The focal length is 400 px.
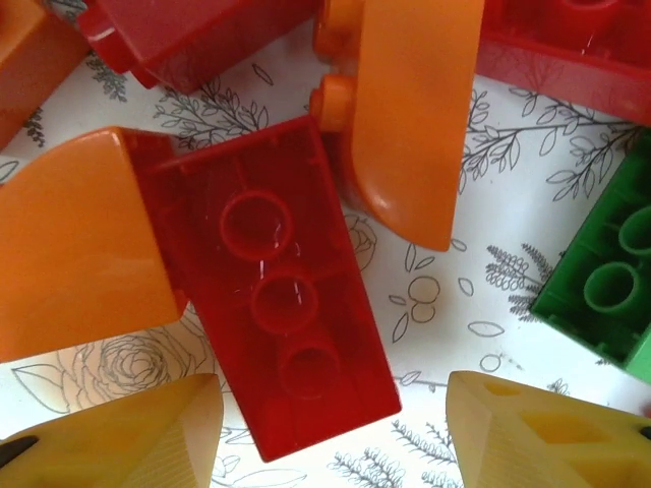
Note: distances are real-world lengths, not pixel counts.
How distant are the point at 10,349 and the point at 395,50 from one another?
0.252 ft

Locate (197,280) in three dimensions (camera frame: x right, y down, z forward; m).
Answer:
(-0.024, 0.006, 0.071)

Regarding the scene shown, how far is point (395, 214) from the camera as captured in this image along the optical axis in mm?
67

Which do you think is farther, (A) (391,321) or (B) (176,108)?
(A) (391,321)

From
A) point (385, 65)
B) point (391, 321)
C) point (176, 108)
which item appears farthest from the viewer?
point (391, 321)

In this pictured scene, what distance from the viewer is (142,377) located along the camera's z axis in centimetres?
9.8

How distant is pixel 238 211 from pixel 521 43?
61 mm

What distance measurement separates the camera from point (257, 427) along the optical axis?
82 millimetres

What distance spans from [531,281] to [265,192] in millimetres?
81

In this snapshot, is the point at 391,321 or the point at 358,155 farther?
the point at 391,321

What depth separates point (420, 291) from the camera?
0.105 m

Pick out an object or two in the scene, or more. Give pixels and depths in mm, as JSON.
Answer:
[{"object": "red lego", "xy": [280, 305], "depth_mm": 79}]

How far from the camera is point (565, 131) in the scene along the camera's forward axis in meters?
0.102

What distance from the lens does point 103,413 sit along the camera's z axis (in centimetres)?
7.2

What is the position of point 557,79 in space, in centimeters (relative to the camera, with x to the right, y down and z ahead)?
(4.6, -3.3, 7.9)

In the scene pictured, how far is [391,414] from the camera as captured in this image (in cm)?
8.8

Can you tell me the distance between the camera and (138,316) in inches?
2.54

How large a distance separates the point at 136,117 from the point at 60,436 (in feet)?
0.205
